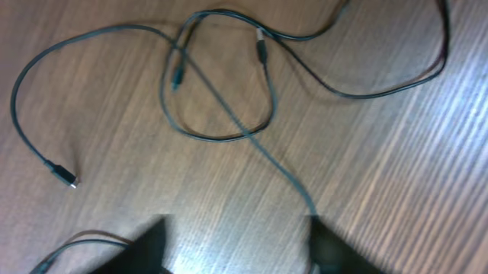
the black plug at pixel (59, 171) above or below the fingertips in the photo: above
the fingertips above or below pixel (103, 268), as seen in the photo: above
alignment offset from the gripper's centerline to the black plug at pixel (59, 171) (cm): left 19.6; down 7.2
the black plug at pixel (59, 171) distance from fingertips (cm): 25.7
